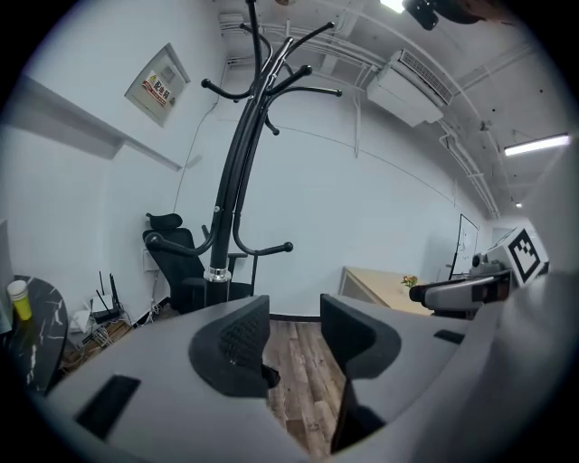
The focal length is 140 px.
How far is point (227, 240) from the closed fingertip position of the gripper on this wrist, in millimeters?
186

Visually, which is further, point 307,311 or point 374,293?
point 307,311

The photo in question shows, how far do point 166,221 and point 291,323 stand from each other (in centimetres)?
162.3

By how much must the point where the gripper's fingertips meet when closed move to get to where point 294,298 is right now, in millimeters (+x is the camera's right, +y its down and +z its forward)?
(16, 700, 1309)

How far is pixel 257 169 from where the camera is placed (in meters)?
1.255

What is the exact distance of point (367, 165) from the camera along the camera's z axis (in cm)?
141.6

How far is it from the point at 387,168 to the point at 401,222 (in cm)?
72.6

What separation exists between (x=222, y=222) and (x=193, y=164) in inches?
55.93

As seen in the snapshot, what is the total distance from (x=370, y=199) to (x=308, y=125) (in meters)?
1.101

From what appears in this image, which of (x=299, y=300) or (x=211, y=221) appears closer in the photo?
(x=211, y=221)

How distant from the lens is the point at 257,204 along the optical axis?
4.202 feet

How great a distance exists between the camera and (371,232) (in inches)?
58.49

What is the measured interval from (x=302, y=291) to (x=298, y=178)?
1199 millimetres

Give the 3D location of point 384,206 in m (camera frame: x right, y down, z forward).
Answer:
(1.127, -0.299, 1.488)

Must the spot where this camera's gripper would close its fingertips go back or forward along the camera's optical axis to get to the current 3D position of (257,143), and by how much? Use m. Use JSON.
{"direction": "forward", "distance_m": 0.133}

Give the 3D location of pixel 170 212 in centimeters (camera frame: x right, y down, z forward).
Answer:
(-112.8, -16.6, 101.7)

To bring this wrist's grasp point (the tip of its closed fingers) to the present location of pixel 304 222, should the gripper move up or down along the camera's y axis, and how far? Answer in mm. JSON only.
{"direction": "up", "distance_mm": 133}

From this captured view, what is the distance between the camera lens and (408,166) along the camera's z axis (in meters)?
1.511

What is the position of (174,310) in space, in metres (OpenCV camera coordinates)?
(-0.869, 0.588, 0.733)

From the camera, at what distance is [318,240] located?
139.8 cm

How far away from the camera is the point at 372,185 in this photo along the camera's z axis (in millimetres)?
1443

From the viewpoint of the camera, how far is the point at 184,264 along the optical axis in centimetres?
92.1

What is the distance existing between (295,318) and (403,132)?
3034 millimetres

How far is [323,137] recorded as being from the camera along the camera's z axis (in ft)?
4.328

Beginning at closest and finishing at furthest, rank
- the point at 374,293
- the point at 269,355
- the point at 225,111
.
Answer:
the point at 374,293
the point at 269,355
the point at 225,111

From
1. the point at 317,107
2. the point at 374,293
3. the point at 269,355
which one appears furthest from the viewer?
the point at 317,107
